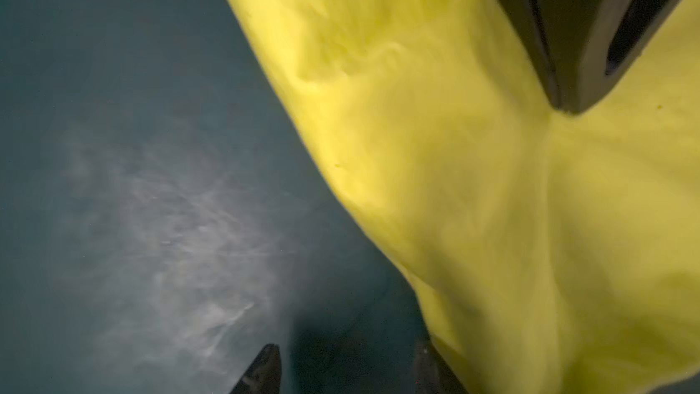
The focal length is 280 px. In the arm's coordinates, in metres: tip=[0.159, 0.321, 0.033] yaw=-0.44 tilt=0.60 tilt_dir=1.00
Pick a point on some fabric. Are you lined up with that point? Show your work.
Fabric: at (552, 224)
Going straight down, the gripper lands at: (335, 344)
Gap right in the picture ≈ 0.078 m
Gap up in the picture ≈ 0.045 m
Picture right, in the arm's axes = (cos(yaw), sin(yaw)) = (cos(-0.44), sin(-0.44)) = (0.905, -0.426)
Picture up, in the arm's axes = (-sin(yaw), cos(yaw)) = (0.426, 0.905)
Move = gap right * picture right + gap up * picture up = 0.078 * (0.905, -0.426) + 0.045 * (0.426, 0.905) = (0.090, 0.007) m
Target = tip + move = (0.159, 0.321) + (0.090, 0.007) = (0.249, 0.328) m
Distance to move = sqrt(0.090^2 + 0.007^2) = 0.090 m
Lined up (within 0.02 m)? 0.090 >= 0.02, so no
